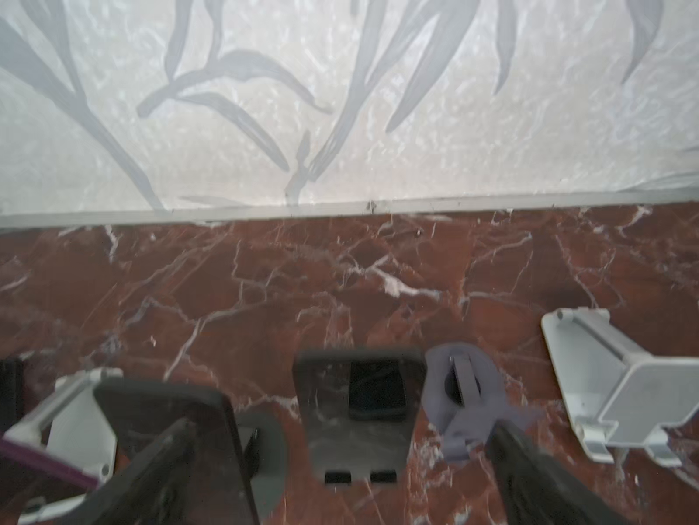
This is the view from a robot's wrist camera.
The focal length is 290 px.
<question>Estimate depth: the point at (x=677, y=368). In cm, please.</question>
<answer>About 21.4 cm.</answer>
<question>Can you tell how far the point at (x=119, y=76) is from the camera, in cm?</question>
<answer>I'd say 29.0 cm.</answer>
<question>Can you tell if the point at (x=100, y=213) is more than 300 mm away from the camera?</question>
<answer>Yes</answer>
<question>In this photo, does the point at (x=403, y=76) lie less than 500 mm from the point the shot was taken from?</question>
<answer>Yes</answer>
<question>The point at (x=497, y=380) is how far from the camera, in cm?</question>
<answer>Roughly 29.7 cm from the viewpoint.</answer>
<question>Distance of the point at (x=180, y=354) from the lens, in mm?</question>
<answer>It's roughly 317 mm from the lens.</answer>
